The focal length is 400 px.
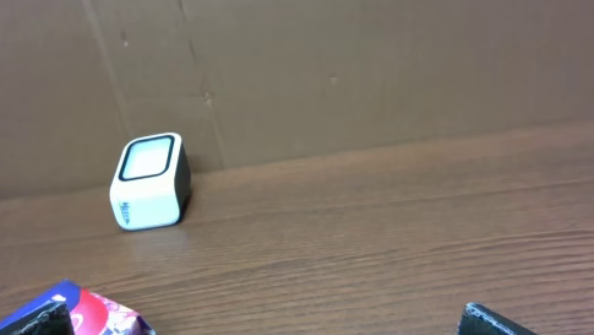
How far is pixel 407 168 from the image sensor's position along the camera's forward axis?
550mm

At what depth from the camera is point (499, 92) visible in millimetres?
587

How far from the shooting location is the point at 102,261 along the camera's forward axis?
0.456 meters

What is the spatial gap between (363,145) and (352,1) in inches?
8.15

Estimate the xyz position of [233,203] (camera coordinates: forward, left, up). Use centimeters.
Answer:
(54.1, 8.9, -4.9)

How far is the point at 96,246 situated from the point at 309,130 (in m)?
0.346

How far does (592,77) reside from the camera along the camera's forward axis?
0.575 meters

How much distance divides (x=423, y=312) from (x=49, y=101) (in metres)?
0.627

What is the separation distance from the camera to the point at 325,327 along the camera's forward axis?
32.1cm

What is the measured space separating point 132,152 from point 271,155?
21.3 centimetres

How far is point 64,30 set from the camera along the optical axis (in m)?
0.569

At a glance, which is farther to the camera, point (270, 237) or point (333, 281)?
point (270, 237)

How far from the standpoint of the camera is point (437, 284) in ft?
1.139

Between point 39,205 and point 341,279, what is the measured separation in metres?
0.557

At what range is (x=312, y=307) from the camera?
0.343 m

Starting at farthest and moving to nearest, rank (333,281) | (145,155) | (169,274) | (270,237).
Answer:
(145,155), (270,237), (169,274), (333,281)

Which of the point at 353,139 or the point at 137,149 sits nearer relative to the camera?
the point at 137,149

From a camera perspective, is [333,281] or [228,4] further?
[228,4]

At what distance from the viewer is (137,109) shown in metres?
0.618

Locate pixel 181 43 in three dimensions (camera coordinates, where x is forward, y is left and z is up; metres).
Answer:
(0.573, 0.169, 0.181)

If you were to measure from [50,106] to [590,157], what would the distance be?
76.8 centimetres

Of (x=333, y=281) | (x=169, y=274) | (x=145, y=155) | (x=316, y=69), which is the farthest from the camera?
(x=316, y=69)

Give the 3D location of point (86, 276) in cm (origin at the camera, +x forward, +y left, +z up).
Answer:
(43.2, 24.2, -12.5)
